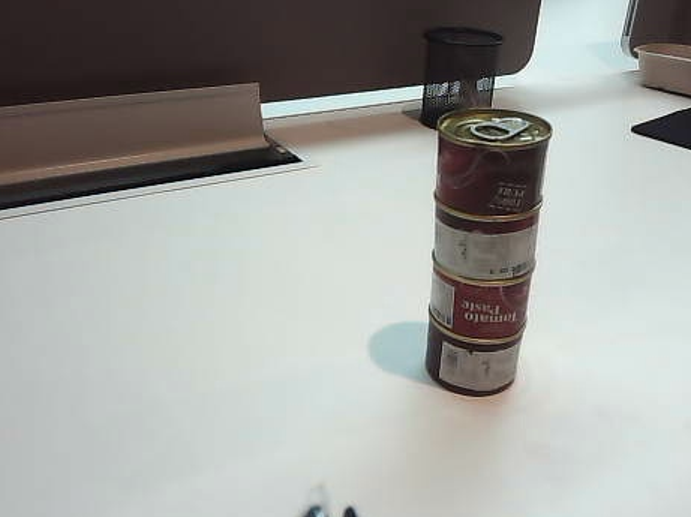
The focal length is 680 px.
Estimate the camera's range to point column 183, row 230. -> 53.7 cm
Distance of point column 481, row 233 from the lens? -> 31.5 cm
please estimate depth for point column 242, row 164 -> 66.5 cm
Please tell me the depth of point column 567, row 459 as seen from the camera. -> 32.3 cm
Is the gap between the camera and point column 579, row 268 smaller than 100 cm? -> yep
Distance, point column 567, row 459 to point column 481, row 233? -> 11.8 cm
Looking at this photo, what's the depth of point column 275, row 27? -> 73.5 cm
